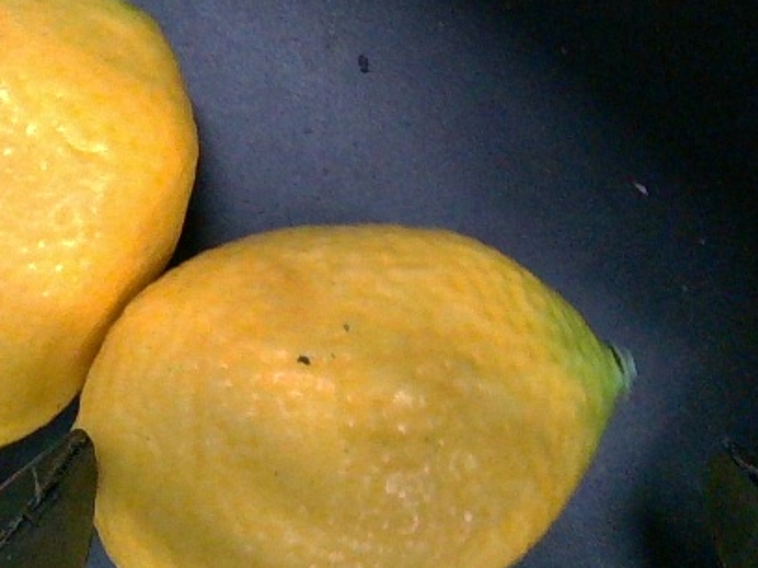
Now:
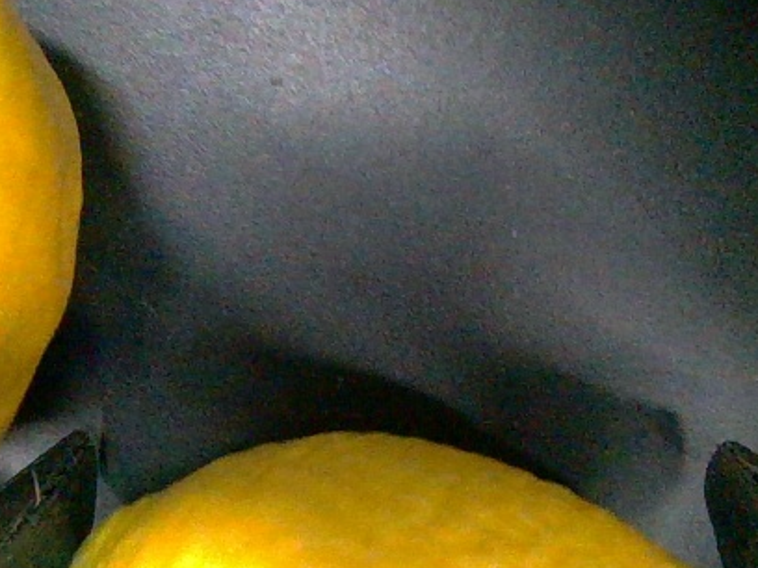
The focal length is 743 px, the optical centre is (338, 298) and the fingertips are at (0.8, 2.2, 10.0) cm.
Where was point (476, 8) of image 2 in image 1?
[438, 91]
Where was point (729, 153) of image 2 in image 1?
[601, 194]
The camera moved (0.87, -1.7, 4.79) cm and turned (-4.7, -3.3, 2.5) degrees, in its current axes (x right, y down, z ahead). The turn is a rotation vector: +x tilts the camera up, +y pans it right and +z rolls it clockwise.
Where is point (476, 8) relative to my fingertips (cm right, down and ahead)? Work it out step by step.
Same point in image 1: (438, 91)
Lens distortion: small
Without the rotation = (438, 91) rotated by (4.7, 3.3, -2.5) degrees = (474, 16)
Shift in y = 16 - 8 = 8 px, too small to triangulate
Estimated depth ~ 9.5 cm
Right of the camera = (x - centre x) * depth / focal length = (476 - 338) * 9.5 / 743 = 1.8 cm
Down from the camera = (y - centre y) * depth / focal length = (8 - 298) * 9.5 / 743 = -3.7 cm
Offset = (right, down, depth) - fingertips = (1.8, -3.7, 9.5) - (0.8, 2.2, 10.0) = (1.0, -5.9, -0.5) cm
If I closed now, would that point be between the fingertips? no
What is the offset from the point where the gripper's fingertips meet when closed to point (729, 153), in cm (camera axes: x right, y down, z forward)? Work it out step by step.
Same point in image 1: (601, 194)
Lens distortion: small
Without the rotation = (601, 194) rotated by (4.7, 3.3, -2.5) degrees = (648, 115)
Shift in x = 648 - 729 = -81 px
Pixels from centre = 648 - 338 = 310 px
Depth = (focal length * move right - pixels from centre * move ahead) / shift = (743 * 0.87 - 310 * 4.79) / (-81) = (646.41 - 1484.9) / (-81) = -838.49 / (-81) = 10.4 cm
Right of the camera = (x - centre x) * depth / focal length = (729 - 338) * 10.4 / 743 = 5.5 cm
Down from the camera = (y - centre y) * depth / focal length = (153 - 298) * 10.4 / 743 = -2.0 cm
Offset = (right, down, depth) - fingertips = (5.5, -2.0, 10.4) - (0.8, 2.2, 10.0) = (4.7, -4.2, 0.4) cm
If I closed now, would that point be between the fingertips? no
